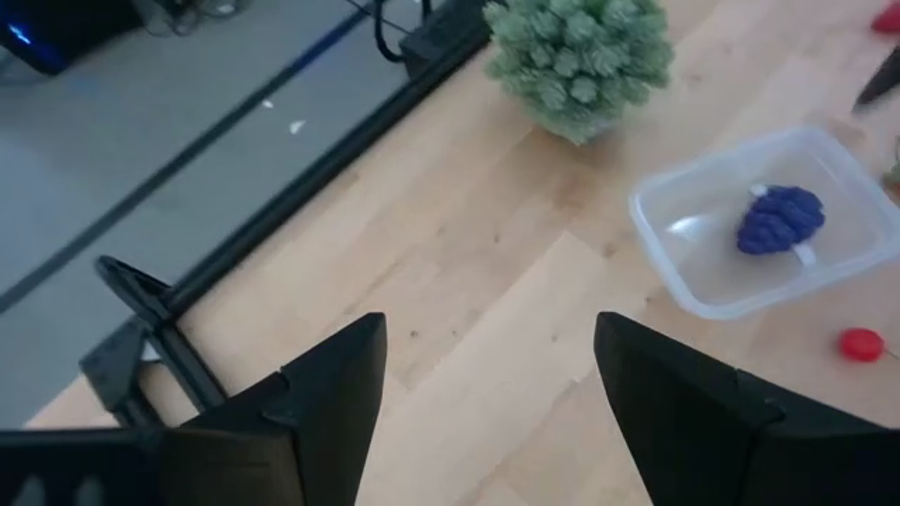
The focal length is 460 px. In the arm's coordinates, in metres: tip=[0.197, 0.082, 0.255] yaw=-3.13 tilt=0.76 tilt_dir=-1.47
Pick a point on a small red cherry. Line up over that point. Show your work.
Small red cherry: at (861, 343)
Going straight down, the gripper lands at: (498, 417)
Offset right in the image: about 0.266 m
Offset up in the image: about 0.047 m
Image right, in the arm's axes = (cos(yaw), sin(yaw)) = (cos(-3.13), sin(-3.13)) = (-1.000, -0.012)
Image up, in the arm's axes = (-sin(yaw), cos(yaw)) = (0.012, -1.000)
Move = offset right * image right + offset up * image up = 0.266 * (-1.000, -0.012) + 0.047 * (0.012, -1.000) = (-0.265, -0.050) m
New position = tip + move = (0.197, 0.082) + (-0.265, -0.050) = (-0.068, 0.032) m
Distance to move = sqrt((-0.265)^2 + (-0.050)^2) = 0.270 m
Lined up already (within 0.02 m)? 0.270 >= 0.02, so no
